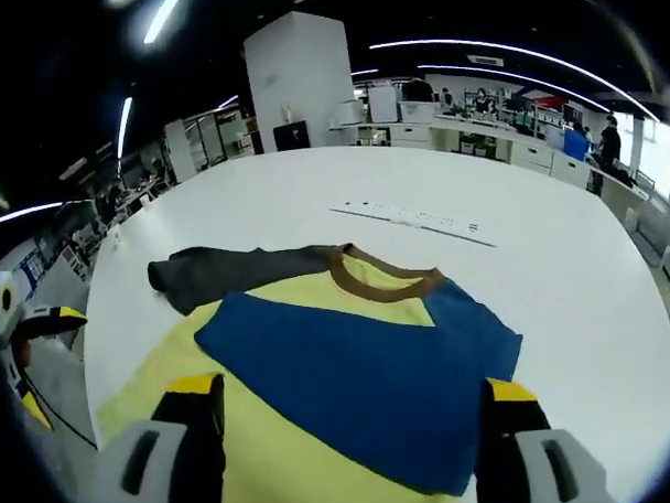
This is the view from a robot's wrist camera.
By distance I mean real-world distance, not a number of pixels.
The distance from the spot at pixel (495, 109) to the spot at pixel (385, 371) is 6.02 m.
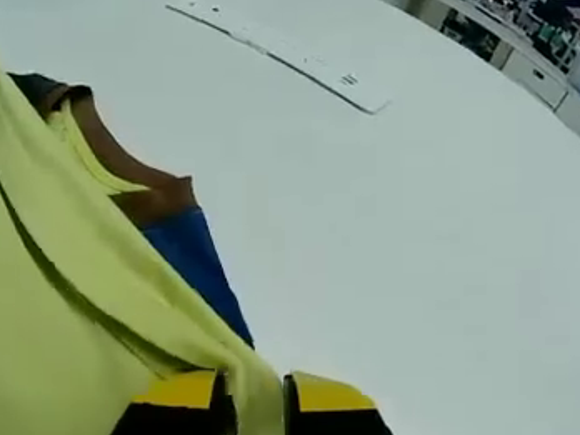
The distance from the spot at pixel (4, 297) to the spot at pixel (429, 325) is 0.20 m.
